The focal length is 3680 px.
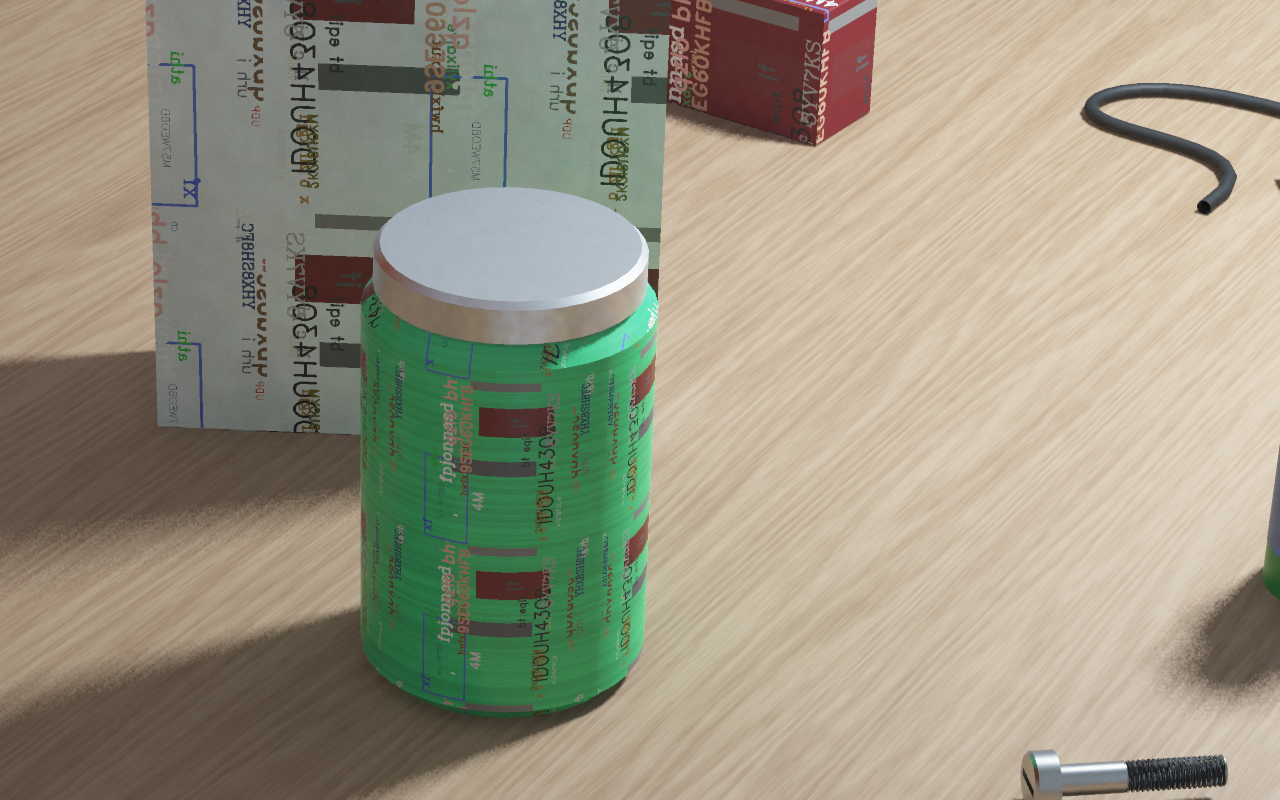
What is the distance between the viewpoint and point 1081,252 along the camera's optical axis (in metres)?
1.439

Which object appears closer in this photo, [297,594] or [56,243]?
[297,594]

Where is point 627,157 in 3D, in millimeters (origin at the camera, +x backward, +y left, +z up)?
(-1234, 4, 81)

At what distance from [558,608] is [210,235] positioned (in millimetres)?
221

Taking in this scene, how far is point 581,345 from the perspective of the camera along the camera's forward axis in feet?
3.529

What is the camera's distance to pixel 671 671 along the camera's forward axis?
45.61 inches

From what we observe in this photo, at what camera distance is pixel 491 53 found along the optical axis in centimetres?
121.7

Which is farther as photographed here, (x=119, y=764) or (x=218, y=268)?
(x=218, y=268)

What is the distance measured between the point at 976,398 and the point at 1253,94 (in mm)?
321

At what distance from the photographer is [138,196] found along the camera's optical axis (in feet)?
4.766

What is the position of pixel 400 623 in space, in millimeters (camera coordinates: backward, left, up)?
(-1123, 73, -68)

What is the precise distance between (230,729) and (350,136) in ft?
0.725

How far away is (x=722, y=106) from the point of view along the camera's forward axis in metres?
1.537

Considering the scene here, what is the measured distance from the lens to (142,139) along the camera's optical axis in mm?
1501

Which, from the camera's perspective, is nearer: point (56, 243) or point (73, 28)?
point (56, 243)

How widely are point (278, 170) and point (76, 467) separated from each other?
0.410 ft

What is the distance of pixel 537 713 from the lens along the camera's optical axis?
1.130 metres

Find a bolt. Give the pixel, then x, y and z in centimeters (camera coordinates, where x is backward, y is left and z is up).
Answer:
(1116, 775), at (-109.3, -14.2, -11.2)
